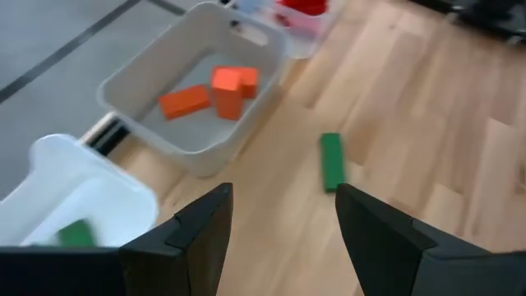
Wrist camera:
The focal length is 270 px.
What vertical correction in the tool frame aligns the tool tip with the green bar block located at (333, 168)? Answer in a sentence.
Move the gripper 7.2 cm down.
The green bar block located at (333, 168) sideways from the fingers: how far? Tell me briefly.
Looks like 7.0 cm to the right.
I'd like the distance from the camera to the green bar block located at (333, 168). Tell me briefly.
About 31.5 cm from the camera.
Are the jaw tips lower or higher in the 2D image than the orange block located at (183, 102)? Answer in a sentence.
In the 2D image, the jaw tips appear lower than the orange block located at (183, 102).
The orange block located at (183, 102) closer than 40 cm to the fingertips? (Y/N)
Y.
